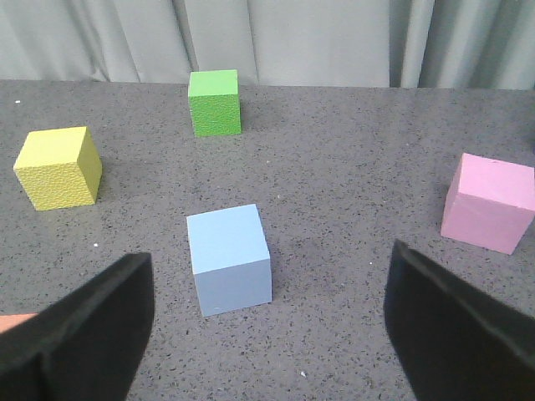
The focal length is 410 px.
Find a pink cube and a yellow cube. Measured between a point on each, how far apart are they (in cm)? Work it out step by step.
Pink cube: pixel (489, 210), depth ≈ 35.9 cm
Yellow cube: pixel (58, 166), depth ≈ 40.7 cm
Offset across the image ≈ 40.0 cm
Depth offset = 40.7 − 35.9 = 4.8 cm
Total distance = √(offset across the image² + depth offset²) = √(40.0² + 4.8²) = 40.3 cm
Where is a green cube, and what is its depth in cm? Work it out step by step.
Location: (212, 93)
Opposite edges: (212, 71), (216, 135)
Size in the image = √((216 − 212)² + (135 − 71)²) = 64 px
Physical size ≈ 8.1 cm
Distance = focal length × physical size ÷ size in the image = 410 × 8.1 ÷ 64 = 51.9 cm
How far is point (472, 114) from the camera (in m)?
0.554
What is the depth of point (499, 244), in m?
0.378
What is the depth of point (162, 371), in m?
0.313
